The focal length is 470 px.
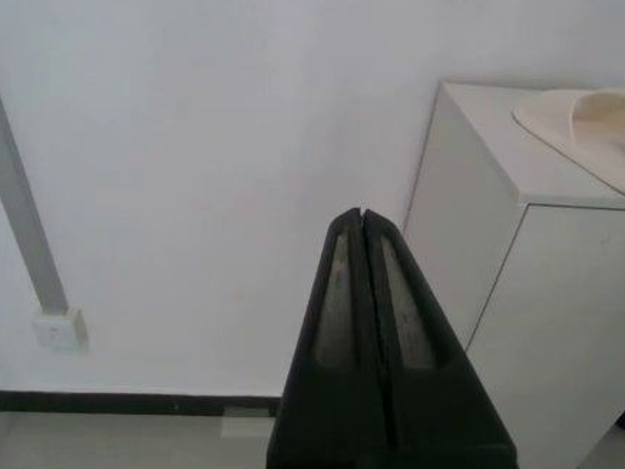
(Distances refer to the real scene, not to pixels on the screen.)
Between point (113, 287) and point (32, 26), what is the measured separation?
1.086ft

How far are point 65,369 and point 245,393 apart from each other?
0.943 feet

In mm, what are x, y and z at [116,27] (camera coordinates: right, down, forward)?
(-196, -207, 469)

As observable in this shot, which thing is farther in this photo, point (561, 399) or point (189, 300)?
point (189, 300)

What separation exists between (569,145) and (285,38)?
11.56 inches

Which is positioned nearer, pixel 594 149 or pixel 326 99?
pixel 594 149

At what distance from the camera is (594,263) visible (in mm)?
362

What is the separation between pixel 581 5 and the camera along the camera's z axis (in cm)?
48.8

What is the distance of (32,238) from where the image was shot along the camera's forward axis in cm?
58.3

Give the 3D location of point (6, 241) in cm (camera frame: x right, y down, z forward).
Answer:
(-38.9, 0.9, 59.3)

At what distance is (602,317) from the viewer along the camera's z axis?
0.401 meters

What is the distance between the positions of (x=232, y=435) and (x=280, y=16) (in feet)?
2.152

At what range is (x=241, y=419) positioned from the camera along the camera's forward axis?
2.654 ft

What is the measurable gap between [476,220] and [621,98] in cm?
15.9

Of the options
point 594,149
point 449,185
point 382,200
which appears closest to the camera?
point 594,149

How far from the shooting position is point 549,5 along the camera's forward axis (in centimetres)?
48.5

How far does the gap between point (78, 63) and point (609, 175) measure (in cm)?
50.2

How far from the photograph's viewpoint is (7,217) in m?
0.557

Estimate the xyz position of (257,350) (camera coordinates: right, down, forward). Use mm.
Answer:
(-87, 183, 728)

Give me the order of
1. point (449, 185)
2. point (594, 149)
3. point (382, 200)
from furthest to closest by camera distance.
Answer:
point (382, 200) > point (449, 185) > point (594, 149)

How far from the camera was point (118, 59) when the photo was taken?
485 mm

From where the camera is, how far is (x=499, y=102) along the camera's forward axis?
462mm
